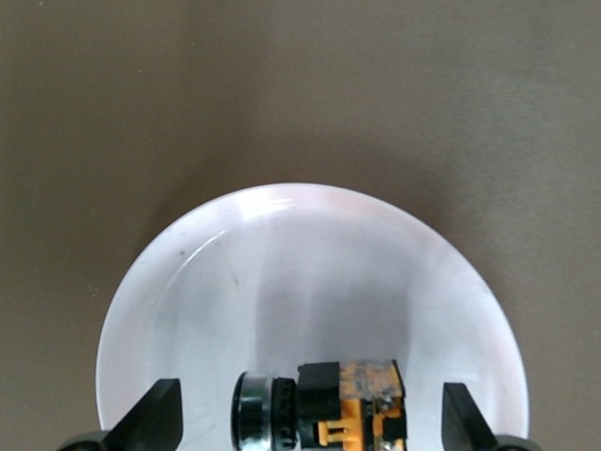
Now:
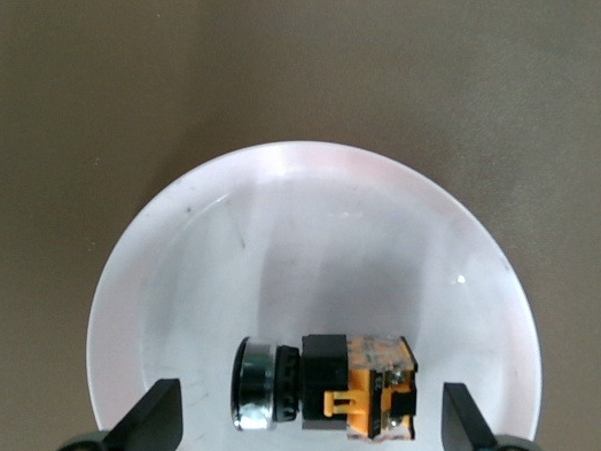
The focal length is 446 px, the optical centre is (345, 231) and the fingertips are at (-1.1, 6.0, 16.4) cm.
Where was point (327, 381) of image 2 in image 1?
[321, 411]
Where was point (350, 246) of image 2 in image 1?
[337, 277]
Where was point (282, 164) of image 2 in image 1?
[267, 205]
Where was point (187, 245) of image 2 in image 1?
[184, 285]
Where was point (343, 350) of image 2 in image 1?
[335, 379]
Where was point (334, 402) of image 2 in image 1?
[328, 431]
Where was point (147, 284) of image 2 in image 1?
[149, 325]
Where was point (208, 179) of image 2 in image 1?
[197, 224]
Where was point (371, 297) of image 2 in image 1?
[361, 324]
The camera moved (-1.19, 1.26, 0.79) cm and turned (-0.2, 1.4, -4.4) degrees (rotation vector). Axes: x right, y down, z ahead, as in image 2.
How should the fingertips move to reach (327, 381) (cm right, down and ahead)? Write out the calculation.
Same point in image 1: (321, 411)
Lens distortion: small
Without the rotation = (321, 411) rotated by (0.2, -1.4, 4.4) degrees = (296, 407)
Shift in x = 296 - 327 = -31 px
Pixels from centre = 296 - 345 = -49 px
Depth = (focal length * move right - pixels from centre * move ahead) / shift = (446 * (-1.19) - (-49) * 0.79) / (-31) = (-530.74 - (-38.71)) / (-31) = -492.03 / (-31) = 15.9 cm
Right of the camera = (x - centre x) * depth / focal length = (327 - 345) * 15.9 / 446 = -0.6 cm
Down from the camera = (y - centre y) * depth / focal length = (381 - 231) * 15.9 / 446 = 5.3 cm
Offset = (right, down, depth) - fingertips = (-0.6, 5.3, 15.9) - (-1.1, 6.0, 16.4) = (0.5, -0.7, -0.5) cm
Between the fingers? yes
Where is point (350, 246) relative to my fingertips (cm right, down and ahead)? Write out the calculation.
Same point in image 1: (337, 277)
Lens distortion: small
Without the rotation = (337, 277) rotated by (0.2, -1.4, 4.4) degrees = (323, 274)
Shift in y = 274 - 246 = 28 px
Pixels from centre = 274 - 231 = 43 px
Depth = (focal length * move down - pixels from centre * move ahead) / shift = (446 * 1.26 - 43 * 0.79) / 28 = (561.96 - 33.97) / 28 = 527.99 / 28 = 18.9 cm
Right of the camera = (x - centre x) * depth / focal length = (350 - 345) * 18.9 / 446 = 0.2 cm
Down from the camera = (y - centre y) * depth / focal length = (246 - 231) * 18.9 / 446 = 0.6 cm
Offset = (right, down, depth) - fingertips = (0.2, 0.6, 18.9) - (-1.1, 6.0, 16.4) = (1.3, -5.4, 2.5) cm
Between the fingers? no
